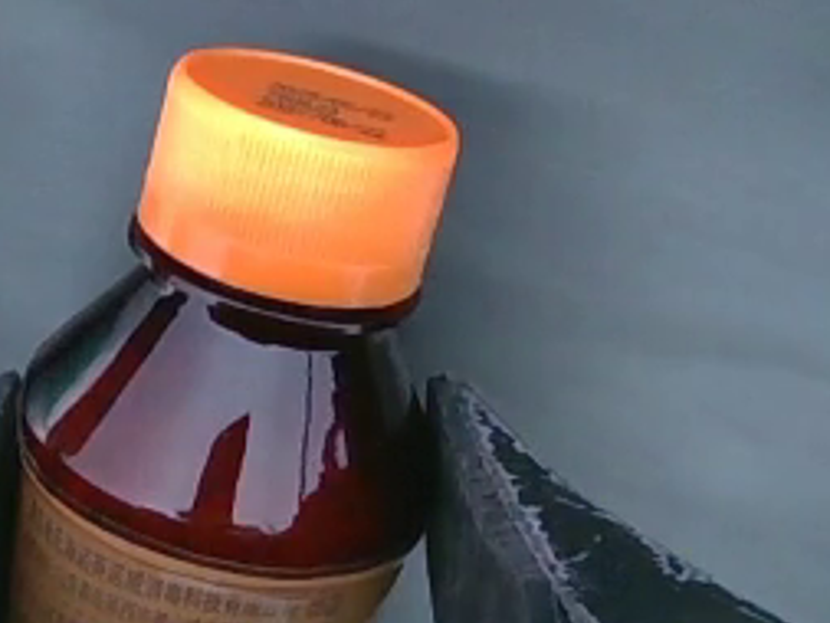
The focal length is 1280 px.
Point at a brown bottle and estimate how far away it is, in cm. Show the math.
Pixel: (224, 427)
Edges: (23, 498), (415, 539)
Apparent size = sqrt((415 - 23)^2 + (539 - 498)^2) = 394 px
True size: about 3.9 cm
Depth = focal length * true size / apparent size = 1280 * 3.9 / 394 = 12.7 cm
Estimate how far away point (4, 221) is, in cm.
17.7
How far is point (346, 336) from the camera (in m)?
0.124
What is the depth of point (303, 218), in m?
0.115
